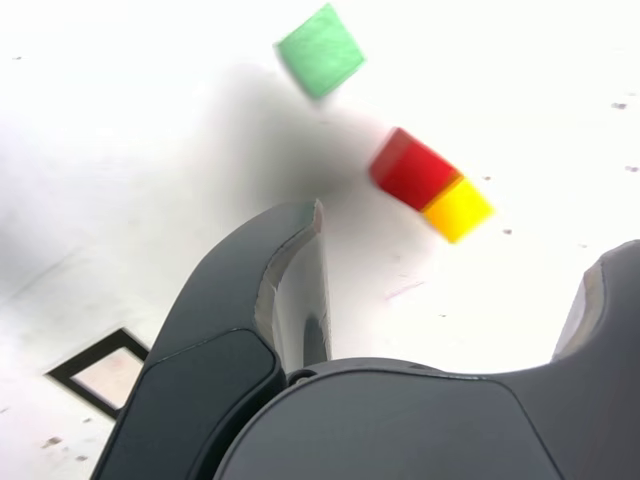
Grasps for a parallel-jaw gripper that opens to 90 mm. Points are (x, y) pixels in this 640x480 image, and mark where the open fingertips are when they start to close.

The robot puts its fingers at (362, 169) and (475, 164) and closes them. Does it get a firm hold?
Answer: Yes

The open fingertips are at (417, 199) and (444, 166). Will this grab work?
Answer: No

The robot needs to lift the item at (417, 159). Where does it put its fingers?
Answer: [[399, 210], [456, 147]]

